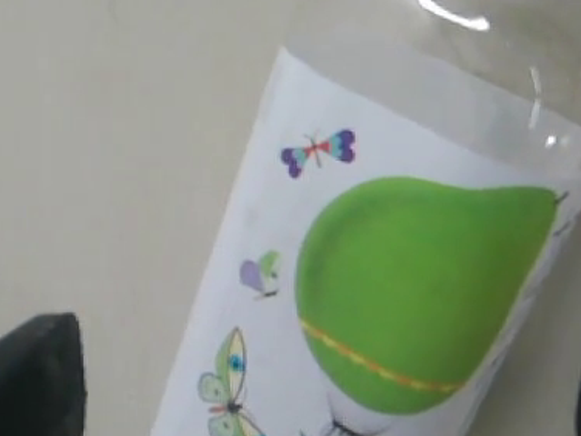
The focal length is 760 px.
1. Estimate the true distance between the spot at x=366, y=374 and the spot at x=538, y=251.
In the real scene, the spot at x=366, y=374 and the spot at x=538, y=251 are separated by 37 millimetres, point to point.
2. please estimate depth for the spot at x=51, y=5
The spot at x=51, y=5 lies at roughly 248 millimetres from the camera.
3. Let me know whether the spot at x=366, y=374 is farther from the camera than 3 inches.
yes
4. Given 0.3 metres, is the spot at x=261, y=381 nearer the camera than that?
yes
